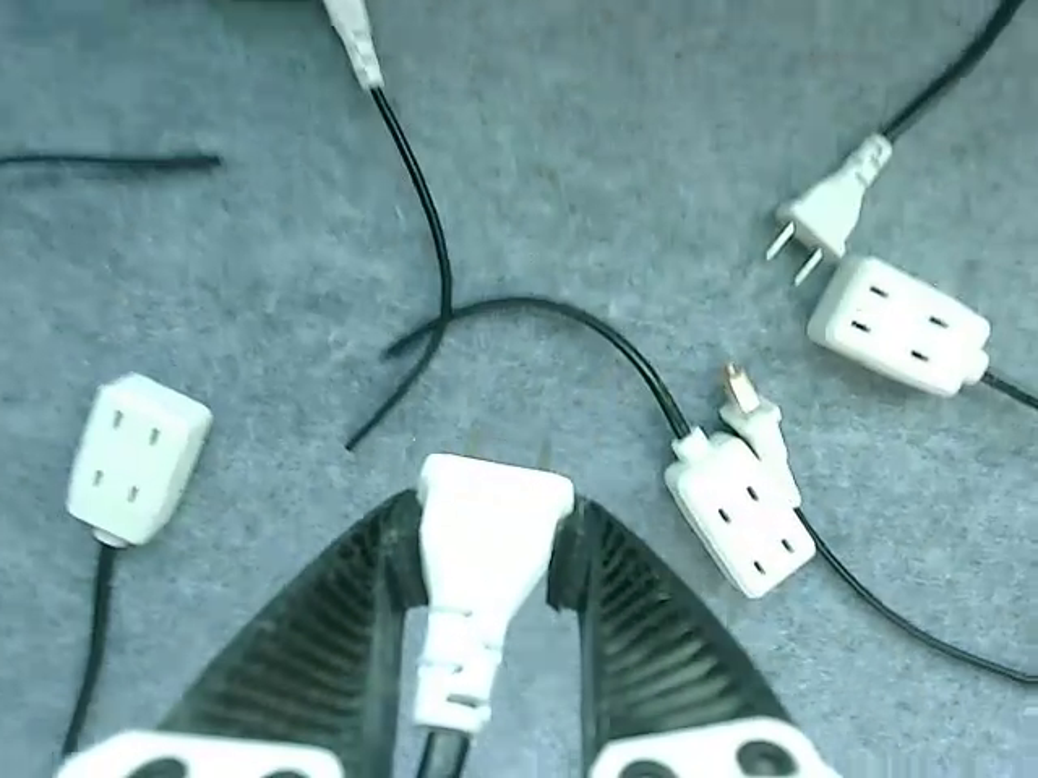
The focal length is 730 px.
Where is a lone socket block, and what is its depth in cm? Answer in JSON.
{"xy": [137, 457], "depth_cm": 23.3}
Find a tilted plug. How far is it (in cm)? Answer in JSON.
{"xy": [748, 417], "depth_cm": 23.5}
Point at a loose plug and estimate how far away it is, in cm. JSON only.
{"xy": [829, 208], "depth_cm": 23.3}
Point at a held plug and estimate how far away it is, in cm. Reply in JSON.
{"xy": [480, 559], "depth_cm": 11.4}
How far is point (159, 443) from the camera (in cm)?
23.2
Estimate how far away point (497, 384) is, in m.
0.251
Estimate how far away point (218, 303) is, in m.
0.246
